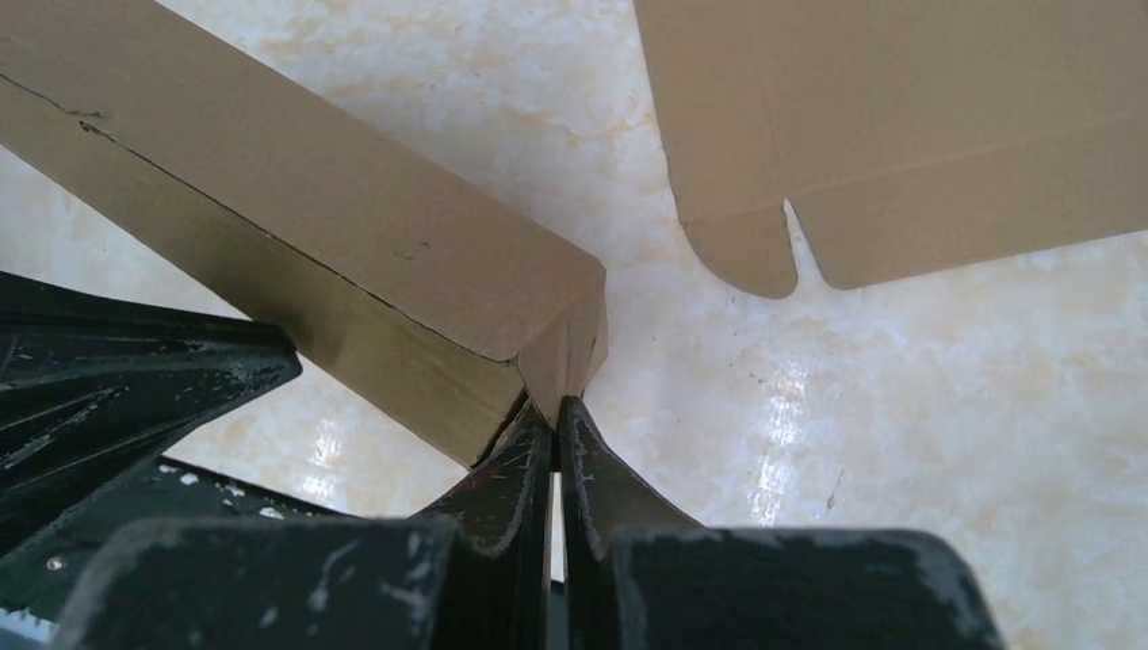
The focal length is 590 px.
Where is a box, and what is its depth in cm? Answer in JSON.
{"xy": [428, 294], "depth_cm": 12.6}
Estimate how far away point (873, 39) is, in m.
0.32
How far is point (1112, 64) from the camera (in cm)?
29.8
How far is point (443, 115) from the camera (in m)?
0.35
